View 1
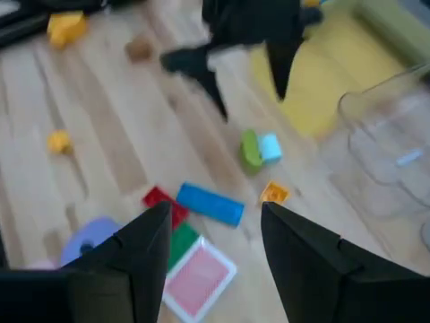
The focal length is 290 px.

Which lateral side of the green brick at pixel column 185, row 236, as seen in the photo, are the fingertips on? Right.
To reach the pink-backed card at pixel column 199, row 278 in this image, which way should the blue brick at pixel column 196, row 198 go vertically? Down.
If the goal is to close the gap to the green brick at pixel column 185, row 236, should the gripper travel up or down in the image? Down.
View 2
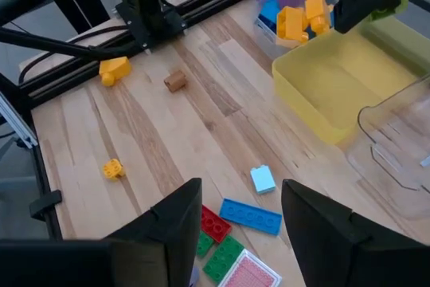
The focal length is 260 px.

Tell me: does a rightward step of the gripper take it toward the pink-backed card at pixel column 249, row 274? Yes.
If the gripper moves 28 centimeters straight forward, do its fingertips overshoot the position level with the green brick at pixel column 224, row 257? Yes.
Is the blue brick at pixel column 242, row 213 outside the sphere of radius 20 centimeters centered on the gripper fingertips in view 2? Yes.
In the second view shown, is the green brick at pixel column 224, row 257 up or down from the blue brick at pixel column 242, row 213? Down.
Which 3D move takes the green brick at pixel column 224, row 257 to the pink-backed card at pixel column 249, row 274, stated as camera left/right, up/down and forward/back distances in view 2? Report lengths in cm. Right by 3.5 centimeters / down by 1.8 centimeters / back by 1.5 centimeters.
